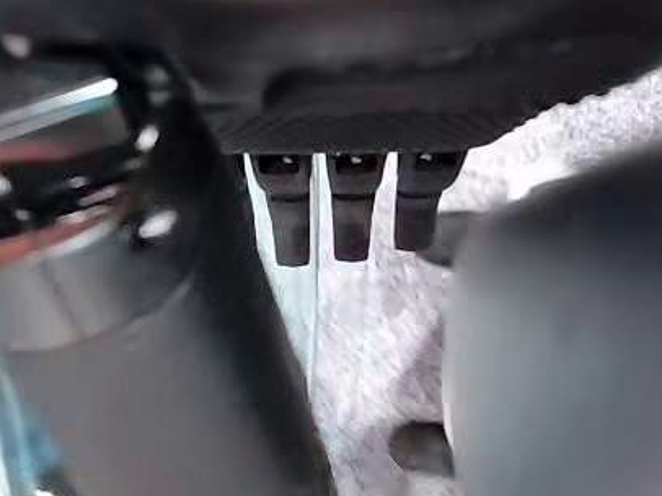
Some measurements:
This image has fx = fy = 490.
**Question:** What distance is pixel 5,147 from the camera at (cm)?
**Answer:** It's 5.1 cm away.

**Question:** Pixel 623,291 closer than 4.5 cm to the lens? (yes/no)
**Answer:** no

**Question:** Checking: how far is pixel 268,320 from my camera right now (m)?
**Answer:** The camera is 0.068 m from pixel 268,320.

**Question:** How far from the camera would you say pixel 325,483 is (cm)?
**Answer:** Depth: 9.2 cm.

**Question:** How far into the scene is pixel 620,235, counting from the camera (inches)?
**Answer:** Approximately 4.8 in.

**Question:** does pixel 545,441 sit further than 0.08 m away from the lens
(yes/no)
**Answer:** yes

